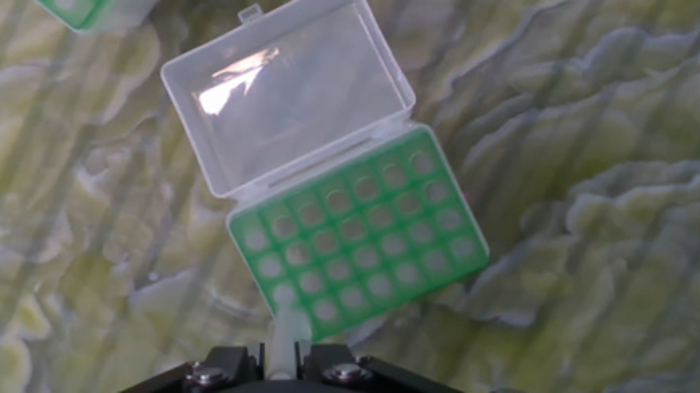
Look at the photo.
[request] For this image, determine the depth of the point at (529, 303). (Unit: m) Leave out the unit.
[reply] 0.558
[request] At what distance from the camera does the point at (95, 36) appear in m? Leave out the unit.
[reply] 0.496
[request] What's the camera's distance to the point at (331, 64) in m? Leave out the unit.
[reply] 0.507
[request] Camera distance of the point at (18, 175) in m? Leave out the unit.
[reply] 0.515
